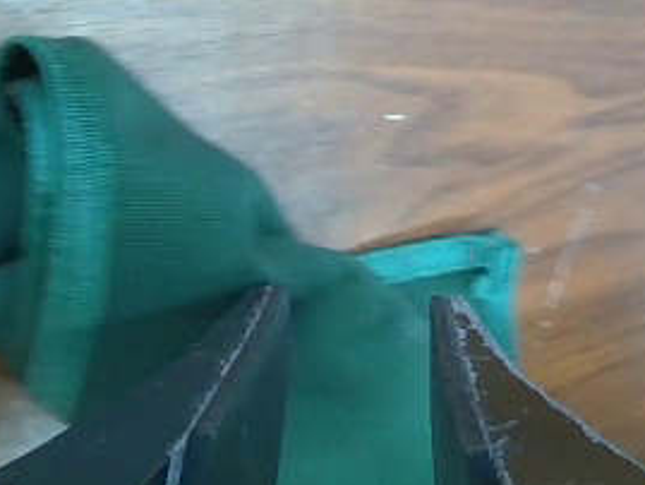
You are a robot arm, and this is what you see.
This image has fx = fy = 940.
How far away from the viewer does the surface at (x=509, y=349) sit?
About 9.0 inches from the camera.
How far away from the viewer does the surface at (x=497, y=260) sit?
About 8.7 inches from the camera.
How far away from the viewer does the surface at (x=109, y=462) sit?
About 3.4 inches from the camera.
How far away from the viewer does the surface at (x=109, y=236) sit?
About 5.6 inches from the camera.
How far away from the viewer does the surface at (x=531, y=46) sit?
About 8.7 inches from the camera.
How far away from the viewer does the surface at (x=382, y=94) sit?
About 7.9 inches from the camera.
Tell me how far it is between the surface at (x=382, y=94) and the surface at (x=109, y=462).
Roughly 5.1 inches in a straight line.
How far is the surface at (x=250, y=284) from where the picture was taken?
Depth: 5.9 inches.
